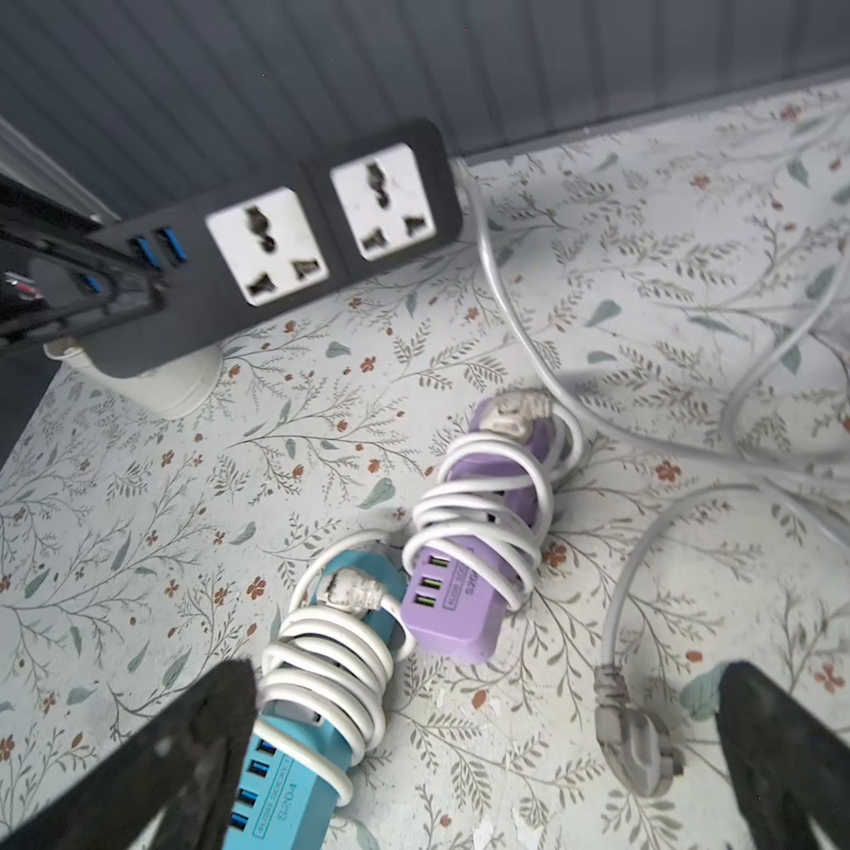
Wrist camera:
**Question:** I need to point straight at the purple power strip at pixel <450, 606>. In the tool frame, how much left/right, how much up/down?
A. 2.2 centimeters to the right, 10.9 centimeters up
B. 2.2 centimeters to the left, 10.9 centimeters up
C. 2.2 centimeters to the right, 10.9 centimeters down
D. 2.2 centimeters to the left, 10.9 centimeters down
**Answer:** D.

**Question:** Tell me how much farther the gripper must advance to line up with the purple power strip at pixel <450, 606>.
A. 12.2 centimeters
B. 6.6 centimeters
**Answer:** A.

